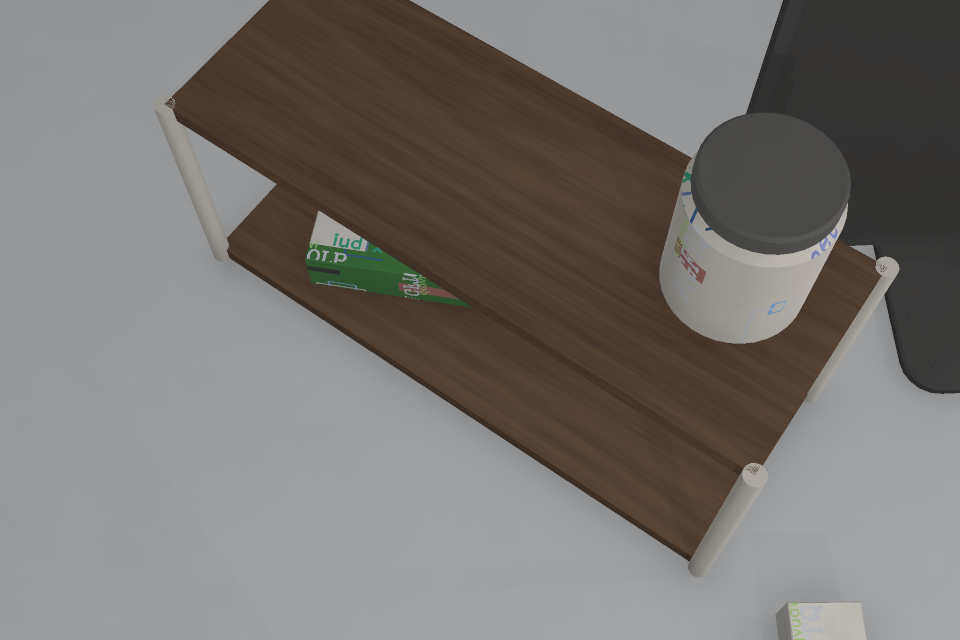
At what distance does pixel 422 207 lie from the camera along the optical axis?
2.363 feet

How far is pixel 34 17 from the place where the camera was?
40.50 inches

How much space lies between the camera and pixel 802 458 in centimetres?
85.0

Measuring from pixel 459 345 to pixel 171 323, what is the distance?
0.714 feet

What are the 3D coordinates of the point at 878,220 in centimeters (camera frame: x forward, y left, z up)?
(80.2, -26.6, 6.6)

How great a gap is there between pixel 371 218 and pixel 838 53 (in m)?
0.28

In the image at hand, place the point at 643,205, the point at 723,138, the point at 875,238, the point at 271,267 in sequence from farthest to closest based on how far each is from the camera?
1. the point at 271,267
2. the point at 875,238
3. the point at 643,205
4. the point at 723,138

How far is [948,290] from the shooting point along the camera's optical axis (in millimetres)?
898

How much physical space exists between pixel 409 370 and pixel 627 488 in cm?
17.7

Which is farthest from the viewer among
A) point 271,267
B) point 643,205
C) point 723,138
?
point 271,267

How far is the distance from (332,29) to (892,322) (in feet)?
1.50

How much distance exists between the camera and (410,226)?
28.12 inches

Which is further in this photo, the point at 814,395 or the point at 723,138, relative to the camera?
the point at 814,395

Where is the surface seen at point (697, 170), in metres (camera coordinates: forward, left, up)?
(0.597, -0.108, 0.074)

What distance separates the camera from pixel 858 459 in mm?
849

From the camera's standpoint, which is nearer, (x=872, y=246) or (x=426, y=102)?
(x=426, y=102)

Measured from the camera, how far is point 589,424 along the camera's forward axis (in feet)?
2.78

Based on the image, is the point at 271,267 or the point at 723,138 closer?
the point at 723,138

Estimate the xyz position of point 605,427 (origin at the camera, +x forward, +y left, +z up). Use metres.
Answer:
(0.847, -0.089, -0.076)

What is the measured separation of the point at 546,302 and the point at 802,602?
0.27m

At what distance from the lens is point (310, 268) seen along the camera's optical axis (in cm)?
87.7

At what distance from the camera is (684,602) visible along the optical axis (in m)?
0.81

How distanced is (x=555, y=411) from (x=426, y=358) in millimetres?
101
